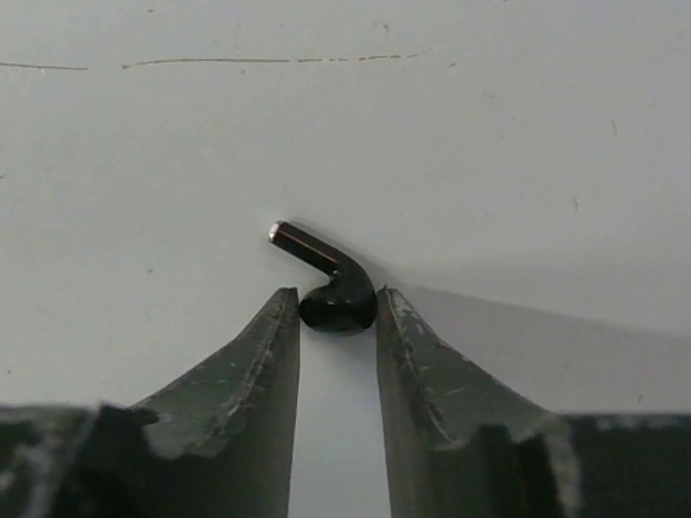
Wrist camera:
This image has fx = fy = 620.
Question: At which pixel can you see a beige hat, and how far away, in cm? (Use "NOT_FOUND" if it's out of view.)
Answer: NOT_FOUND

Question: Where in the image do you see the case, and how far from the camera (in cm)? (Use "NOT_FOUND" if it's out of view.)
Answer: NOT_FOUND

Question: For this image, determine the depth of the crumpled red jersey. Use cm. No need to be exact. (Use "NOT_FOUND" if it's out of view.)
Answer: NOT_FOUND

